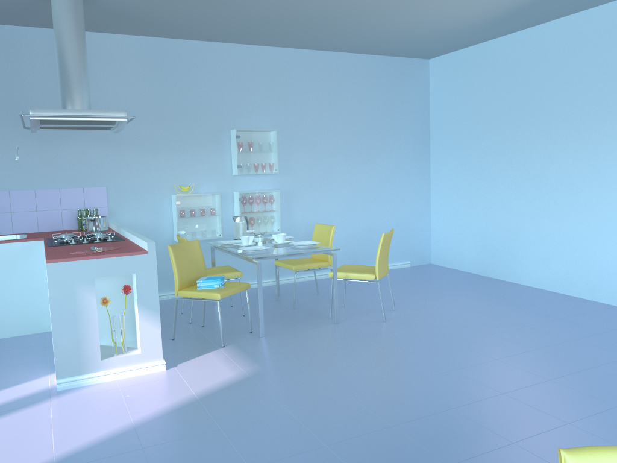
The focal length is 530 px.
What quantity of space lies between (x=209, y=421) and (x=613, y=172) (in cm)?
374

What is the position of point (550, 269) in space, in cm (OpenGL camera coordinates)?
(228, -36, -503)

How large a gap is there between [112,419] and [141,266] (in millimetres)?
913

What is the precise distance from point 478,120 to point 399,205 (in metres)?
1.33

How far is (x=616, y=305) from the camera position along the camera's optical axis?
4431 millimetres

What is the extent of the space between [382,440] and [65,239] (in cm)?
267

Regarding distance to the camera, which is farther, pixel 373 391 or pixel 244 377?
pixel 244 377

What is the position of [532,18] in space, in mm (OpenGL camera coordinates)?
(2023, 1920, -4817)

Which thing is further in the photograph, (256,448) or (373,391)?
(373,391)

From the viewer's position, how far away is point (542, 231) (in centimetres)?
508

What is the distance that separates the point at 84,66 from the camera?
12.4 feet

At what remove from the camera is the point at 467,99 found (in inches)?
232

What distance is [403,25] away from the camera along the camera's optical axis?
193 inches

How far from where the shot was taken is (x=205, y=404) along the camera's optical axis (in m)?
2.79

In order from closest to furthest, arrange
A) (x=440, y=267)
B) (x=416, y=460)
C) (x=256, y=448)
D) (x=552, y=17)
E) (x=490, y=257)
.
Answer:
(x=416, y=460) → (x=256, y=448) → (x=552, y=17) → (x=490, y=257) → (x=440, y=267)

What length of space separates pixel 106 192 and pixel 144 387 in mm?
2430

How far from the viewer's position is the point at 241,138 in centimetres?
530

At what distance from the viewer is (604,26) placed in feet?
14.6

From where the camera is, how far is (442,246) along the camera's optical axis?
650 cm

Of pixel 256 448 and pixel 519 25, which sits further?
pixel 519 25

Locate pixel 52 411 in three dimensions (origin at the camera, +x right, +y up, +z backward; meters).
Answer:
(-1.33, -0.93, -2.77)

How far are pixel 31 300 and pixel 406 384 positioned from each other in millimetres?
2990

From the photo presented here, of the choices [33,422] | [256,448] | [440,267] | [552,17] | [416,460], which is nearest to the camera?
[416,460]
